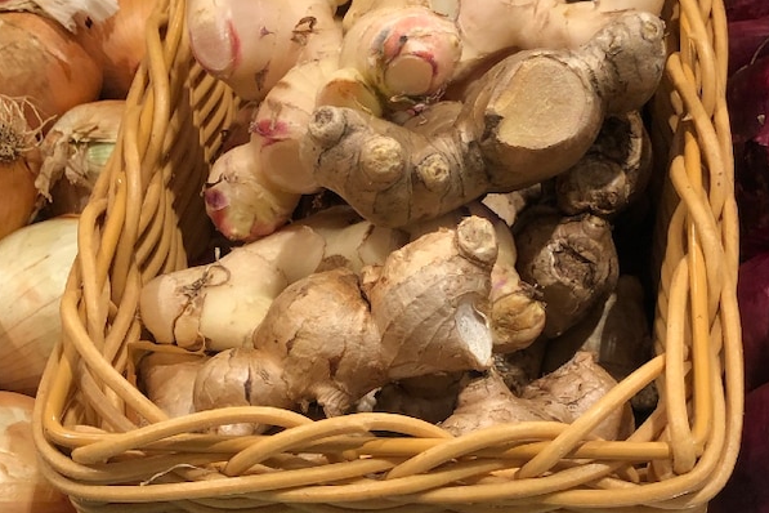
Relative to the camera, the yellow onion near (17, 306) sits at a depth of 62.7 centimetres.
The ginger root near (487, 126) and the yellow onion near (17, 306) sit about 23.8 centimetres from each other.
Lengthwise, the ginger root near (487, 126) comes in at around 12.1 centimetres.
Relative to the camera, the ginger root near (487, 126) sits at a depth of 50.0 centimetres.
